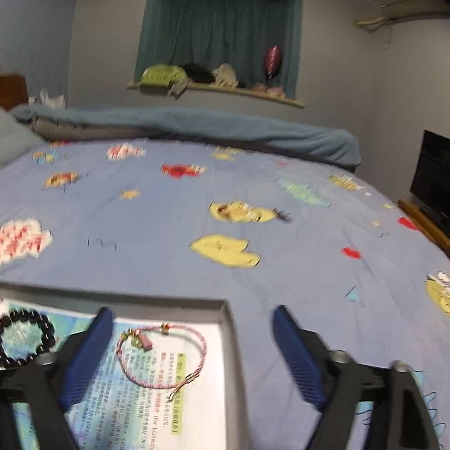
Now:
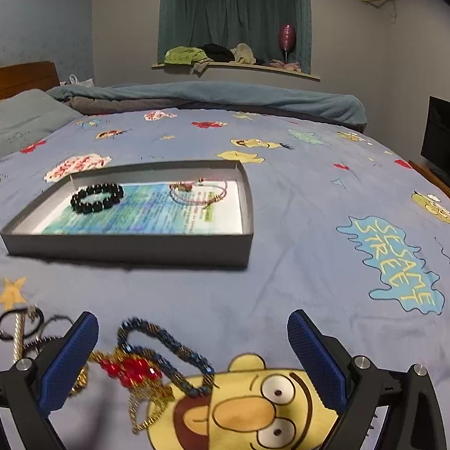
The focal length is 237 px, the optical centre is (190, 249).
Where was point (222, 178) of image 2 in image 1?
[199, 321]
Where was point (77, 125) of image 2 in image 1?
[33, 158]
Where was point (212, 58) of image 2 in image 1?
[192, 78]
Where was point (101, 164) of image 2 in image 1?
[37, 248]
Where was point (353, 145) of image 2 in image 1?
[352, 200]
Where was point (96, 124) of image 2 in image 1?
[52, 160]
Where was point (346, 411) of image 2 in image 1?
on the gripper
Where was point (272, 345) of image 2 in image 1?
out of view
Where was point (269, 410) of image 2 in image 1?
out of view
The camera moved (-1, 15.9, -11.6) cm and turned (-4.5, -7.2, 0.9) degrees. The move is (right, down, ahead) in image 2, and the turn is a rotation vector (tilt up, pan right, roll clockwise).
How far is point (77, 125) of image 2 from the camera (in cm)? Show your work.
Same point in image 1: (33, 158)
Lens distortion: too large to triangulate
Estimated depth ≈ 86.1 cm
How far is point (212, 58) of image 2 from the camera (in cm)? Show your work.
Same point in image 1: (192, 78)
Lens distortion: too large to triangulate
Estimated depth ≈ 170.4 cm
